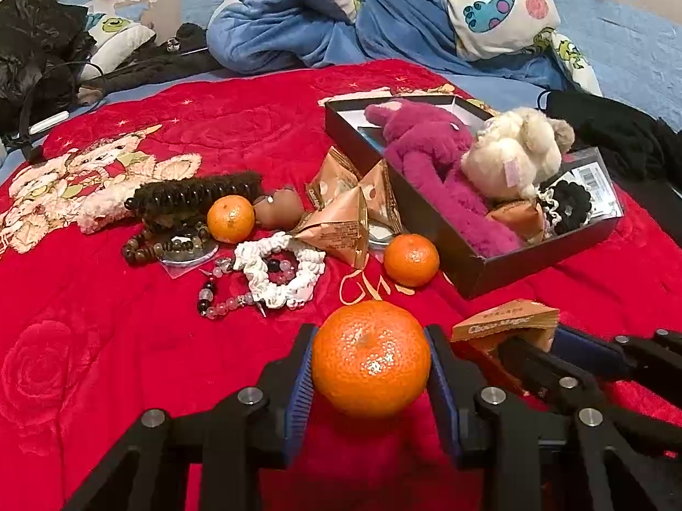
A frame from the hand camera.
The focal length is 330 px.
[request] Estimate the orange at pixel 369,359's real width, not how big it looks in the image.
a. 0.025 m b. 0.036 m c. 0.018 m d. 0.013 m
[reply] b
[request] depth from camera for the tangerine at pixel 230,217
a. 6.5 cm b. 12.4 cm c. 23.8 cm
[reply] c
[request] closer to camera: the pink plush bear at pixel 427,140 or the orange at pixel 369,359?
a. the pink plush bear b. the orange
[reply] b
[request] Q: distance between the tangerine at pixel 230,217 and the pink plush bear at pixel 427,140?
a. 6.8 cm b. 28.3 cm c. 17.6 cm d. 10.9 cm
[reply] c
